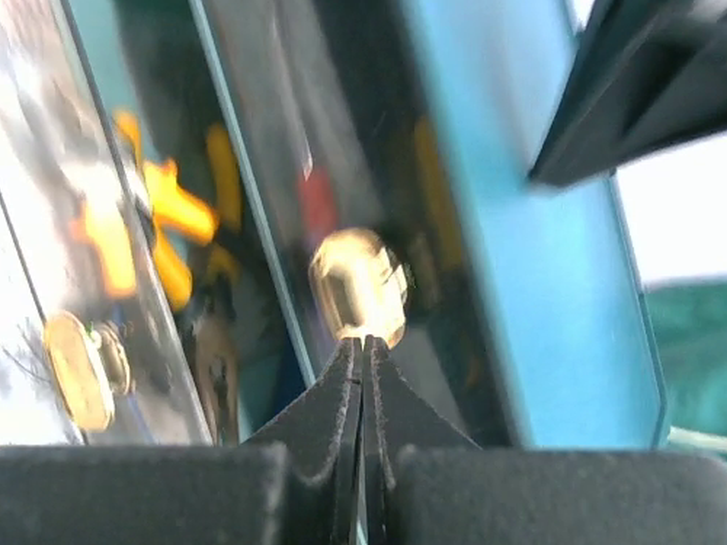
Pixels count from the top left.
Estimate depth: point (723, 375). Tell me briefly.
Looks like 46.4 cm.
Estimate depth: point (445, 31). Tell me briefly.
Looks like 18.2 cm.
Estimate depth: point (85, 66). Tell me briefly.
Looks like 25.5 cm.
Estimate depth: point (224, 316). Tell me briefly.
Looks like 27.7 cm.
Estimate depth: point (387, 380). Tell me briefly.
Looks like 10.9 cm.
